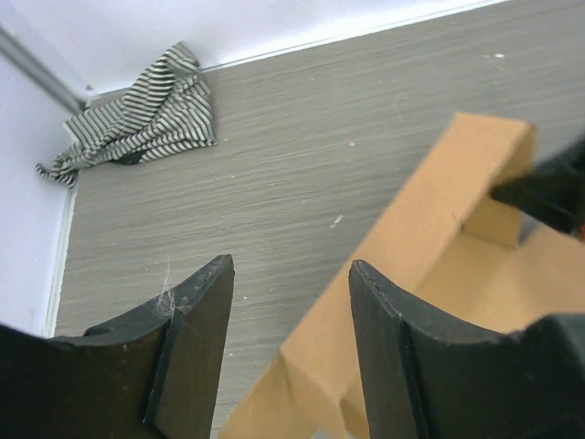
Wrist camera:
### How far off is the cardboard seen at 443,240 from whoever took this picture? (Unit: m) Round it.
about 0.25 m

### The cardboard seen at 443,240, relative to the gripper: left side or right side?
right

